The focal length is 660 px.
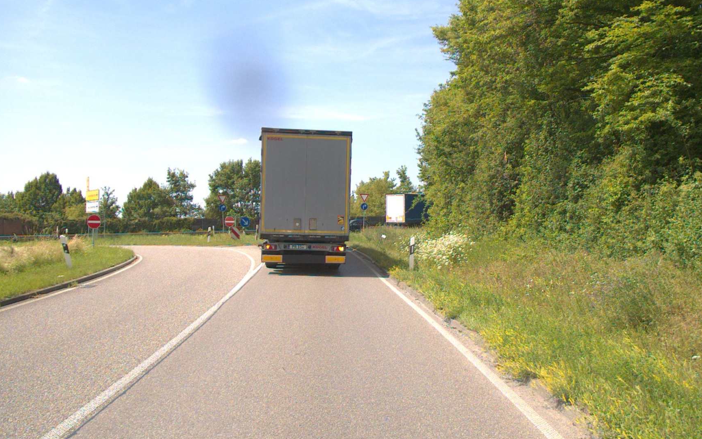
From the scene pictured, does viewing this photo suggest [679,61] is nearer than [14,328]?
No

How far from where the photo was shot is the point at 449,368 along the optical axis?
704 cm

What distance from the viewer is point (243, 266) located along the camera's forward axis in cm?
2230

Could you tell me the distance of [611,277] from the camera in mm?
9680

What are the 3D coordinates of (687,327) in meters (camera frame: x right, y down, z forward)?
(4.13, 1.26, 7.96)

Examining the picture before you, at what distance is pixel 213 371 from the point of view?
6738 millimetres

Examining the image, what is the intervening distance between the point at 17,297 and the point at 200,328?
5.35 metres

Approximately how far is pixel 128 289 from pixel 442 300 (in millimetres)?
7558

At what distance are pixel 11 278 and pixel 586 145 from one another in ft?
48.2

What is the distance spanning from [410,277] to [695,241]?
6771 mm

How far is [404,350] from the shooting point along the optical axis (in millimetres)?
8023

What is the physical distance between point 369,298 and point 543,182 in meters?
7.39

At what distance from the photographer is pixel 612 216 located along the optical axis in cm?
1341

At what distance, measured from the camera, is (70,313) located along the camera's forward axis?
11.2 metres

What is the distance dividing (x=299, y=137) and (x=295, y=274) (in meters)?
3.75

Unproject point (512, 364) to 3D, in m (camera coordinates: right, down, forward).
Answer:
(1.61, 1.38, 6.53)

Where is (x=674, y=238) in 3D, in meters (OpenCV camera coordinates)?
(5.03, 0.29, 10.13)

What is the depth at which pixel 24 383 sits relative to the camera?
641 centimetres

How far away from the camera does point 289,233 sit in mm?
18441

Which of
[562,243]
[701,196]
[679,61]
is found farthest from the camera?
[562,243]

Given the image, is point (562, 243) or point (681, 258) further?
point (562, 243)

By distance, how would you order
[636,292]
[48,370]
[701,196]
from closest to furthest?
[48,370]
[636,292]
[701,196]
